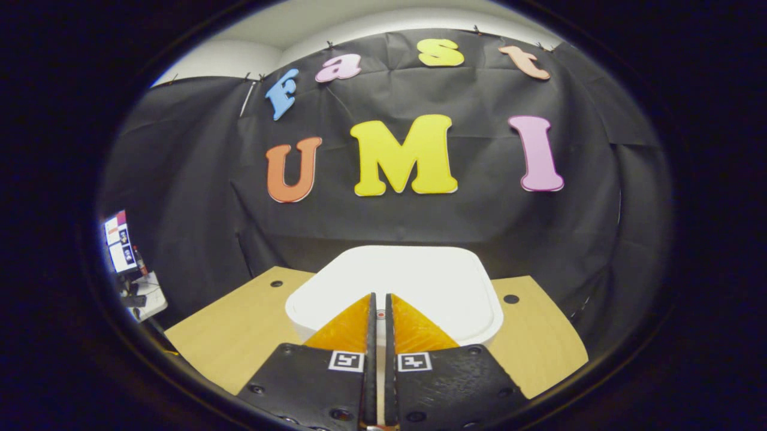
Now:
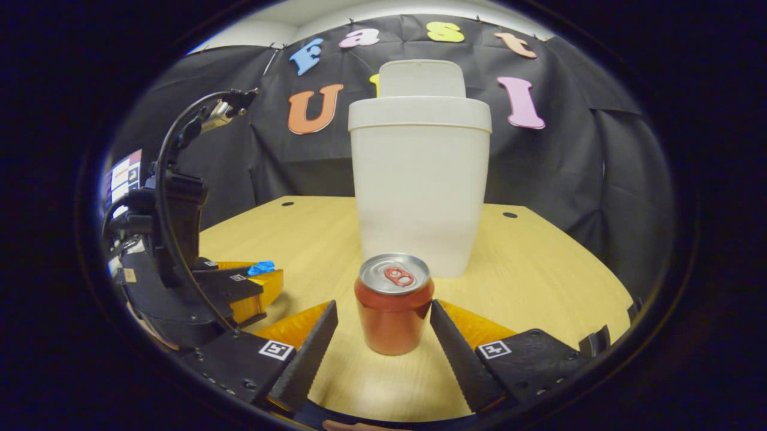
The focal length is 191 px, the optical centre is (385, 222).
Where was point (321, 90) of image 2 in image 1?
[298, 144]
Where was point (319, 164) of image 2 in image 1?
[304, 240]
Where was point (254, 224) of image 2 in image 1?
[247, 314]
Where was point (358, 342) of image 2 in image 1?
out of view
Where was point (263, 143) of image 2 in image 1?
[246, 207]
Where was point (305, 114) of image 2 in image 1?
[283, 177]
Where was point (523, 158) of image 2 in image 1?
[534, 228]
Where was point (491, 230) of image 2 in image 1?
hidden
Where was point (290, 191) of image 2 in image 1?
[280, 264]
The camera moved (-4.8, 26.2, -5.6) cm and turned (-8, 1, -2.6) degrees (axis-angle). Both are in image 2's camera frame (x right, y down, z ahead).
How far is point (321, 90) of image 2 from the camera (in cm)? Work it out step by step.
In image 1: (298, 144)
Lens distortion: too large to triangulate
Depth by eye ≈ 68.8 cm
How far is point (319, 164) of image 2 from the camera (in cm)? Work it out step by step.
In image 1: (304, 240)
Lens distortion: too large to triangulate
Depth by eye ≈ 79.9 cm
